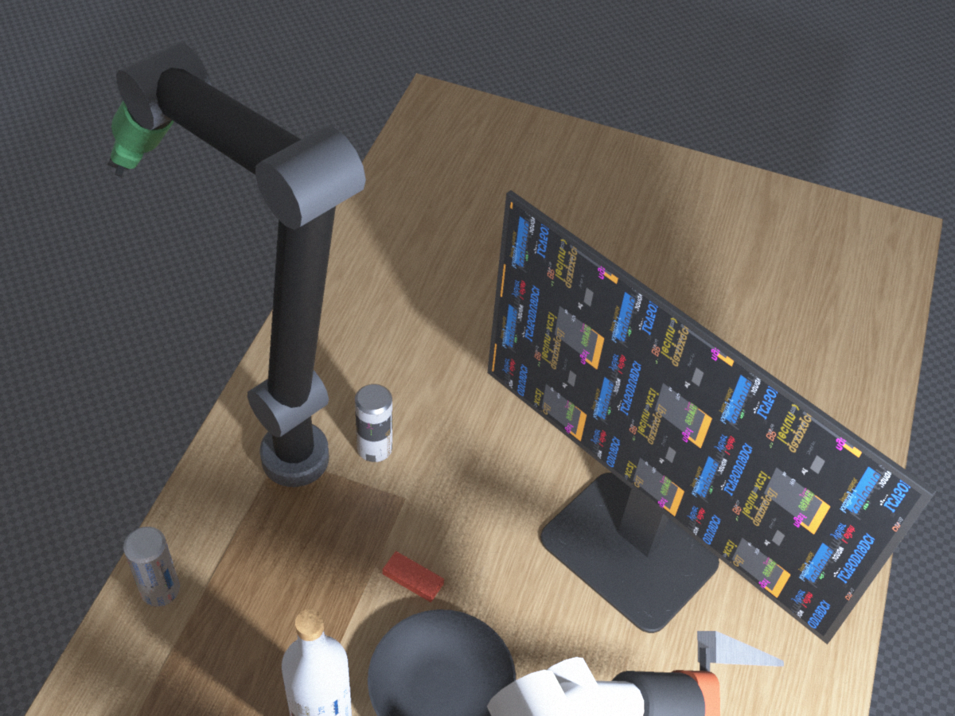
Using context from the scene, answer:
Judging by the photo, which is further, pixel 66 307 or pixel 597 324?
pixel 66 307

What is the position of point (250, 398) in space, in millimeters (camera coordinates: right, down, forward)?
(-312, 55, 1617)

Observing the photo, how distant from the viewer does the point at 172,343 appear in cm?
304.2

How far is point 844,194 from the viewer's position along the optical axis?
7.121ft

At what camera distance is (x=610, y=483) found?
1.751 meters

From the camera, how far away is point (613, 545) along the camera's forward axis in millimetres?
1688

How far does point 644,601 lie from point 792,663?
0.214 m

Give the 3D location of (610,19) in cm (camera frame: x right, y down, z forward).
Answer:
(45.0, -114.3, 397.6)

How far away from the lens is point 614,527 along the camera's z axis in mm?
1706

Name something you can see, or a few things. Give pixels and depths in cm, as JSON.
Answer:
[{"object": "bottle", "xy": [316, 671], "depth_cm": 132.7}, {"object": "monitor", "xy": [685, 445], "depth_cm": 143.3}]

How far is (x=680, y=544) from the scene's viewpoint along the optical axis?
66.71 inches

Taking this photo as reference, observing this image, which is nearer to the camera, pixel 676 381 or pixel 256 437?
pixel 676 381

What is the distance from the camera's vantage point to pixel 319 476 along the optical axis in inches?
68.12

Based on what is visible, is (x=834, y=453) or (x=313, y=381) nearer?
(x=834, y=453)

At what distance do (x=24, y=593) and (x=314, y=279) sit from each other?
163.3 centimetres

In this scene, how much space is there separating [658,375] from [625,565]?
1.278 feet

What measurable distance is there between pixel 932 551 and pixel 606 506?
141.2 centimetres

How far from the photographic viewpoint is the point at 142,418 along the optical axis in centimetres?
289.7
